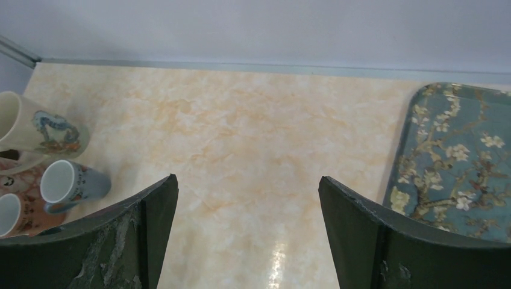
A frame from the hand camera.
Fill the blank with left or right so the sentence is correct for the camera view: 'The gripper is not to the ___ of the mug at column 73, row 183.'
Answer:
left
If the image gets a direction arrow showing which way the gripper must move to reach the mug, does it point right or left?
Answer:
left
Someone sees this photo reflected in a mirror. Which half, right or left, should they look at to find the part of the floral tray at column 449, row 186?
Answer:
left
